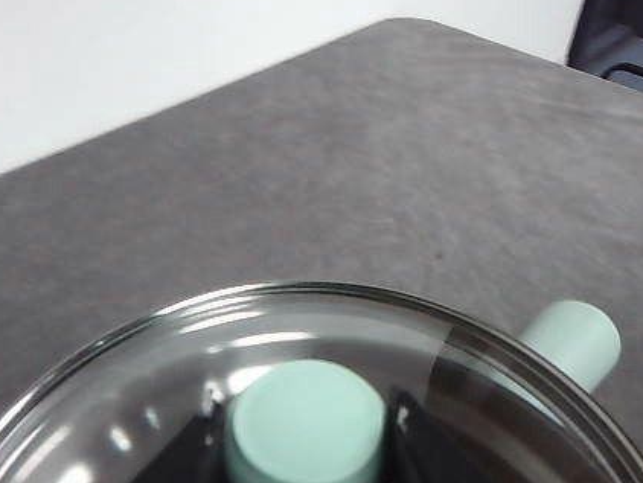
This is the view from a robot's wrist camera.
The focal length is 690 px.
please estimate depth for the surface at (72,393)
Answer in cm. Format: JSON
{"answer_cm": 17.8}
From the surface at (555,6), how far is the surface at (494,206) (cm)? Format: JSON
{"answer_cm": 78.4}
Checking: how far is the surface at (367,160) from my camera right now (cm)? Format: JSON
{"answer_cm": 56.4}
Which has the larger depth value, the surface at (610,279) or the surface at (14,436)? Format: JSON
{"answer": "surface at (610,279)"}
